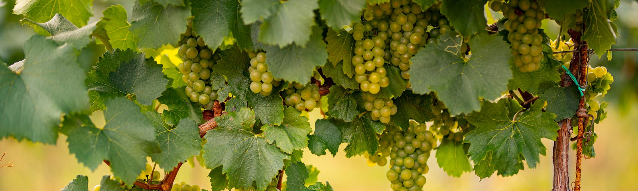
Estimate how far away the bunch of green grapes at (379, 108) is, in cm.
231.9
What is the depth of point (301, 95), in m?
2.298
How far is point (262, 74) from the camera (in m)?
2.252
